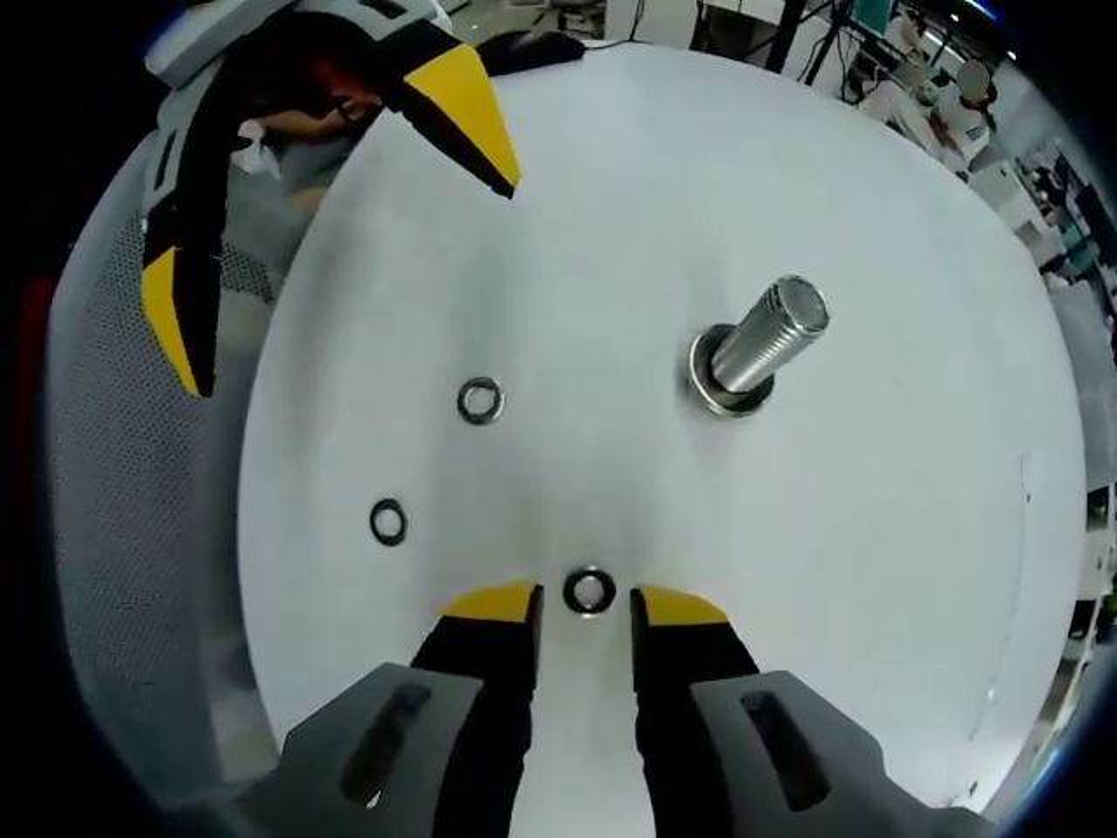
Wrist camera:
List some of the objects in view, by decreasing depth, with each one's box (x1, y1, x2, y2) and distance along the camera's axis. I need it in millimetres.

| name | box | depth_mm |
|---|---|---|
| small metal ring | [562, 566, 618, 618] | 126 |
| small metal ring | [688, 323, 775, 417] | 125 |
| silver metal bolt | [689, 276, 831, 417] | 113 |

